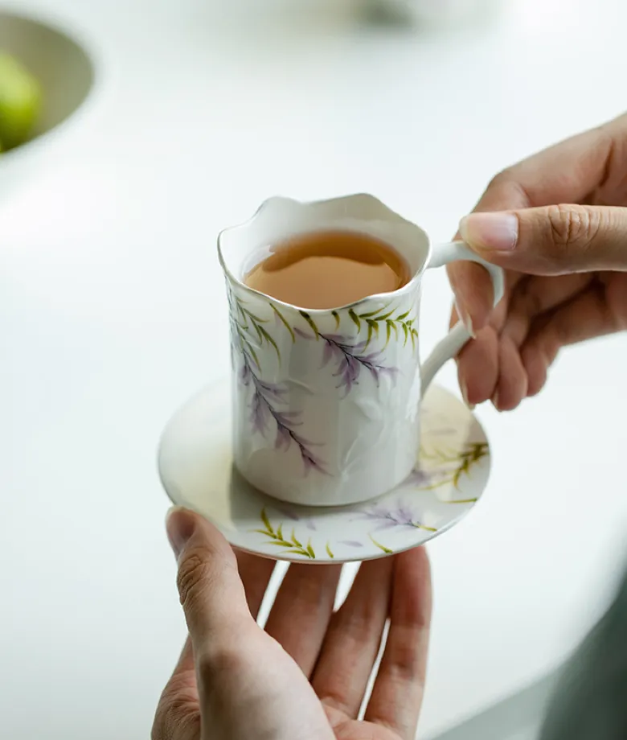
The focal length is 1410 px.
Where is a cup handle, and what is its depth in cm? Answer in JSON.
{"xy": [459, 328], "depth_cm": 52.7}
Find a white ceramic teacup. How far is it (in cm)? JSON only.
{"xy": [331, 361], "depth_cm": 45.8}
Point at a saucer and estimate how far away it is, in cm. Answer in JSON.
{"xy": [325, 527], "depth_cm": 49.3}
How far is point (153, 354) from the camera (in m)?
0.615
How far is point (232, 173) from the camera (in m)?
0.718
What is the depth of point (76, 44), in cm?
69.9
